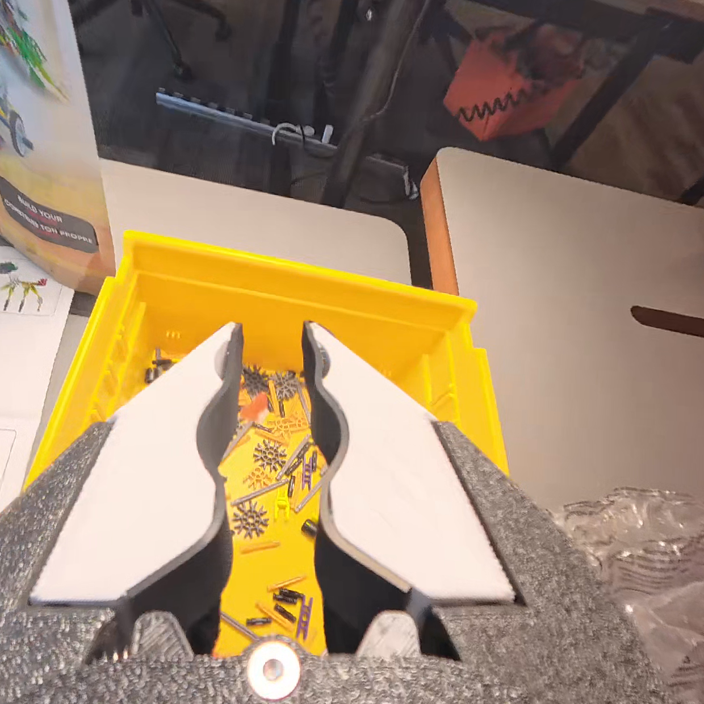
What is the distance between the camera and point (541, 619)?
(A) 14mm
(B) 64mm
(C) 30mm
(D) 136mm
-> B
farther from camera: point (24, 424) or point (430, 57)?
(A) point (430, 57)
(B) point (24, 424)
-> A
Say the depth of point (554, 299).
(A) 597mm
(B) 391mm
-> B
